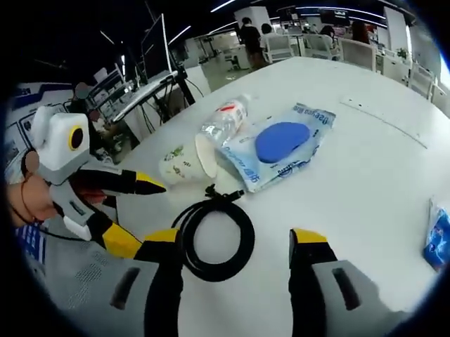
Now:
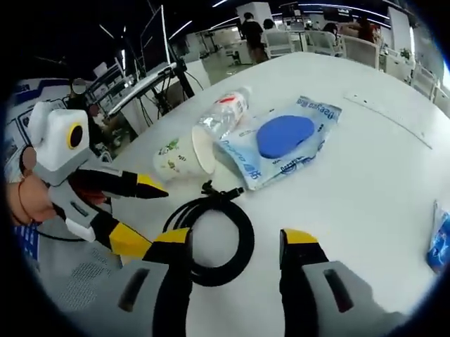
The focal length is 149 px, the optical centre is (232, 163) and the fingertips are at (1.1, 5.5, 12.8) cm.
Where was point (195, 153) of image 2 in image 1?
[199, 159]
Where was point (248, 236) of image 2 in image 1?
[249, 236]
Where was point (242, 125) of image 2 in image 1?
[241, 132]
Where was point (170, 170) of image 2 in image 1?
[176, 176]
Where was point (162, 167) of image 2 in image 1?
[167, 172]
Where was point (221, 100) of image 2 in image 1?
[221, 108]
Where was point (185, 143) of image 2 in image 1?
[189, 150]
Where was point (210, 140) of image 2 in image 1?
[212, 147]
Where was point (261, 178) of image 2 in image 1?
[259, 181]
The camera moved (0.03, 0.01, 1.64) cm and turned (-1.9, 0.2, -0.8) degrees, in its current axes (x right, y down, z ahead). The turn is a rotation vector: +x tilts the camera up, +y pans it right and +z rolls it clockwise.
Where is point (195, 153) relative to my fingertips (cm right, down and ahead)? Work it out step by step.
Match in image 1: (199, 159)
Lens distortion: small
With the camera's turn undone = (199, 159) rotated by (1.9, -0.2, 0.8) degrees = (198, 154)
Shift in x = 198 - 195 = 3 px, too small to triangulate
Estimated depth ≈ 18.2 cm
Right of the camera = (x - centre x) × depth / focal length = (195 - 232) × 18.2 / 149 = -4.5 cm
Down from the camera = (y - centre y) × depth / focal length = (153 - 163) × 18.2 / 149 = -1.2 cm
Offset = (right, down, depth) - fingertips = (-4.5, -1.2, 18.2) - (1.1, 5.5, 12.8) = (-5.6, -6.7, 5.4) cm
If I closed now, would that point be between the fingertips? no
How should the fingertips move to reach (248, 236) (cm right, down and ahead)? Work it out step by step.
Match in image 1: (249, 236)
Lens distortion: small
With the camera's turn undone = (249, 236) rotated by (1.9, -0.2, 0.8) degrees = (247, 230)
Shift in y = 230 - 236 = -6 px, too small to triangulate
Estimated depth ≈ 14.1 cm
Right of the camera ≈ 1.7 cm
Down from the camera ≈ 7.6 cm
Offset = (right, down, depth) - fingertips = (1.7, 7.6, 14.1) - (1.1, 5.5, 12.8) = (0.6, 2.1, 1.3) cm
If I closed now, would that point be between the fingertips? no
